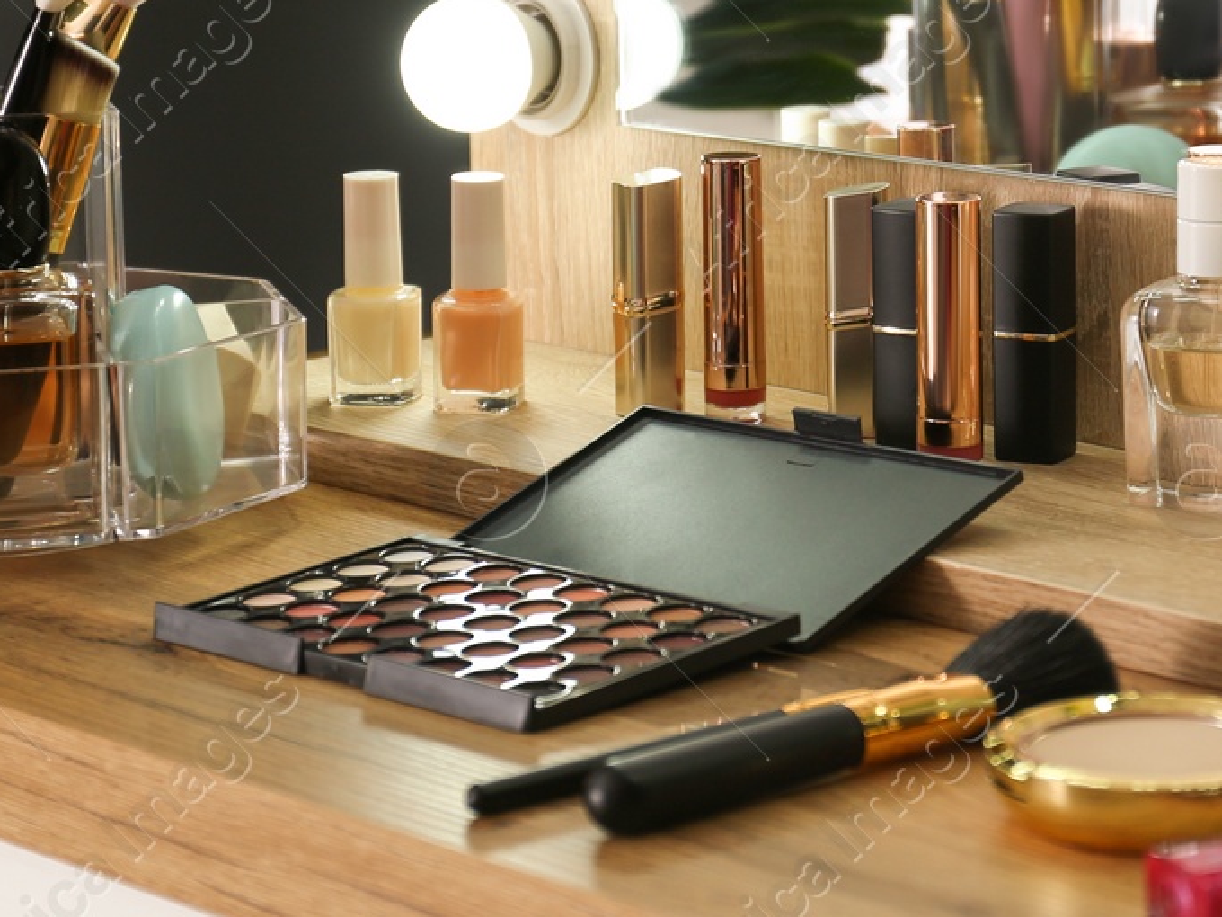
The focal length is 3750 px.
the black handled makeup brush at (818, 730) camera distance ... 40in
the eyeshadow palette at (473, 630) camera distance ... 44in
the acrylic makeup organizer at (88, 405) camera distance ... 49in
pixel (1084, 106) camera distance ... 52in
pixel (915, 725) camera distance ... 41in
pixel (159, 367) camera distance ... 49in
